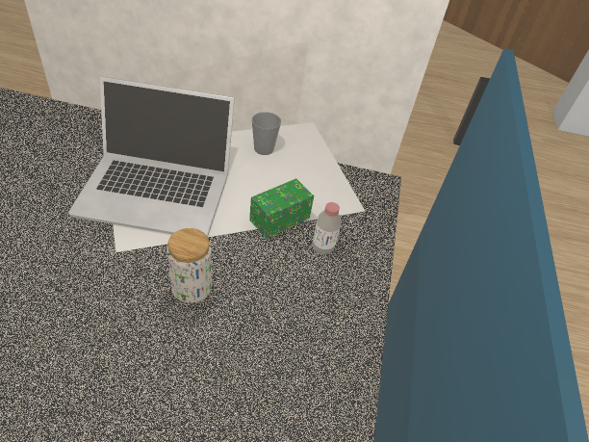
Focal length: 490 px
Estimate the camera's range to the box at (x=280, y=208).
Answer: 109 cm.
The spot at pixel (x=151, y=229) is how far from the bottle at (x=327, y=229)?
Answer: 40 cm.
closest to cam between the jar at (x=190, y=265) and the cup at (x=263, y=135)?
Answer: The jar.
